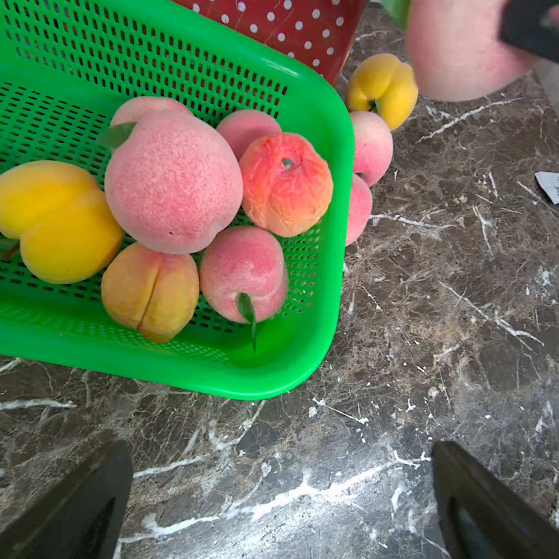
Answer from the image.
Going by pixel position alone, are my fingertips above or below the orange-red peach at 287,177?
In the picture, the fingertips are below the orange-red peach at 287,177.
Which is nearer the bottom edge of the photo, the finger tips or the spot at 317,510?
The spot at 317,510 is nearer the bottom of the photo than the finger tips.
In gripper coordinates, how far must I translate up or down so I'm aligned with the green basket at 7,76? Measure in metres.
The gripper should go 0.114 m up.
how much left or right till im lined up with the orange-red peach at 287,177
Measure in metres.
0.006 m to the right, approximately.
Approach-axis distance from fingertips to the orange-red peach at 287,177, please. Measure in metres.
Still 0.159 m.
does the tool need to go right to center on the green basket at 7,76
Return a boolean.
false
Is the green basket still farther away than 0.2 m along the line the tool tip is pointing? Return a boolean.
true
